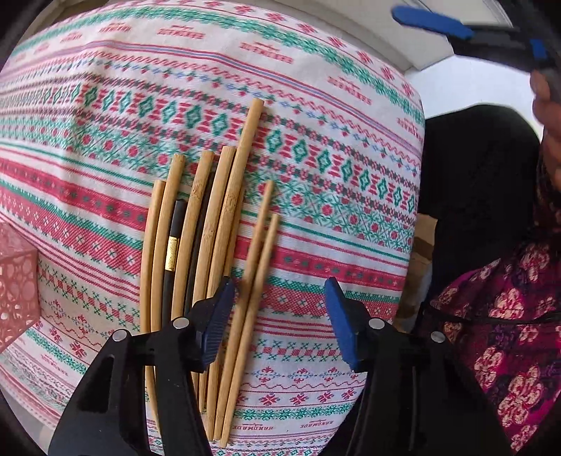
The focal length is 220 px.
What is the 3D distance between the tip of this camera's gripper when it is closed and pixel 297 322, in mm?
28

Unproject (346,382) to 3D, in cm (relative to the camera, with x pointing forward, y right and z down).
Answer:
(15.2, 5.9, 13.7)

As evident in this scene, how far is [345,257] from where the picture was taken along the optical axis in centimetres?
13.6

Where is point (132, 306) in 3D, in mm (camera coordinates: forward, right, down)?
(103, -91, 47)

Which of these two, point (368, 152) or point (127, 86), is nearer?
point (127, 86)

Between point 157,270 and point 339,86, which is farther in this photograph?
point 339,86

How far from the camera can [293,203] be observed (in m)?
0.123

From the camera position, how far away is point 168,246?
105 millimetres

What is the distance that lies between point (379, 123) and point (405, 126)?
0.033 meters

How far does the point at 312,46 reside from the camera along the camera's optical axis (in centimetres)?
11.6

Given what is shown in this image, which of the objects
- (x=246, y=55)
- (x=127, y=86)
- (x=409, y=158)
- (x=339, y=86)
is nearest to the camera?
(x=127, y=86)

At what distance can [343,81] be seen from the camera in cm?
12.7

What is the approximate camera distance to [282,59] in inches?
4.44

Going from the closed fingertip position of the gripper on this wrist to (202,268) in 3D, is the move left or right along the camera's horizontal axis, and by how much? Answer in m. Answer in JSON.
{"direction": "left", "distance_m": 0.042}

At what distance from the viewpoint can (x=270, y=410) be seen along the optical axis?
13.5 cm

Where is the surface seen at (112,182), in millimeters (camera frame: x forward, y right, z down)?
(94, -96, -27)

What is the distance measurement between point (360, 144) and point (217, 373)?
183mm

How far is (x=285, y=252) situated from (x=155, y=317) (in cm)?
8.8

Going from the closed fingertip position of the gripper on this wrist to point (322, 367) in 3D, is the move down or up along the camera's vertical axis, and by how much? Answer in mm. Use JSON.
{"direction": "down", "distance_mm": 73}

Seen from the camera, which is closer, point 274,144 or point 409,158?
point 274,144

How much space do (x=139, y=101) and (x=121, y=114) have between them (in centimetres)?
1.4

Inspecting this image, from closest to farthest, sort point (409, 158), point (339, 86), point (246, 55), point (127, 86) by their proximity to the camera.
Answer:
point (127, 86) < point (246, 55) < point (339, 86) < point (409, 158)

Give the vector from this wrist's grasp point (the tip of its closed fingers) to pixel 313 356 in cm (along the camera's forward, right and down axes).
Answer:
(0.9, 2.5, 5.9)

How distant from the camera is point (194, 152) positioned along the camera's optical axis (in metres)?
0.106

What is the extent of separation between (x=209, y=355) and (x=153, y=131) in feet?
0.380

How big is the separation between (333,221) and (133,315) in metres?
0.140

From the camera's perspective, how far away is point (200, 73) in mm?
99
